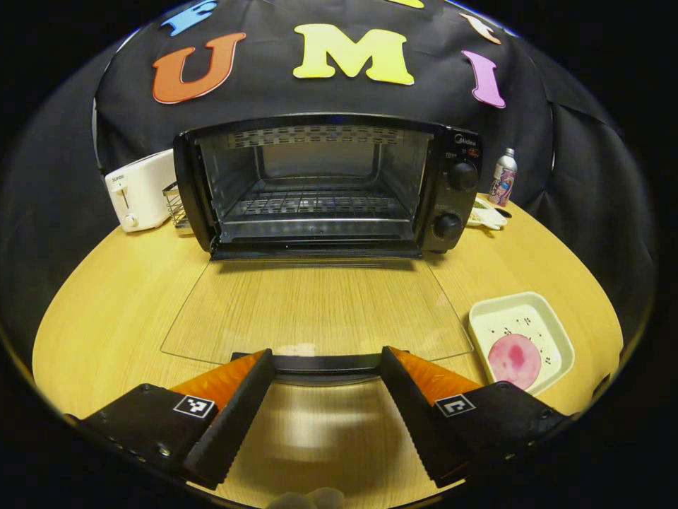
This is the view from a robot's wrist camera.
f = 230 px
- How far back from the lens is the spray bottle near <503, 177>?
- It's roughly 41.6 centimeters from the lens.
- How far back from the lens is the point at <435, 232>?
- It's roughly 24.8 centimeters from the lens.
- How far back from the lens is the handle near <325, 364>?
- It's roughly 15.0 centimeters from the lens.
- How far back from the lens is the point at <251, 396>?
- It's roughly 8.9 centimeters from the lens.
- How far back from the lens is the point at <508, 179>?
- It's roughly 41.4 centimeters from the lens.
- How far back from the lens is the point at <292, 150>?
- It's roughly 38.9 centimeters from the lens.
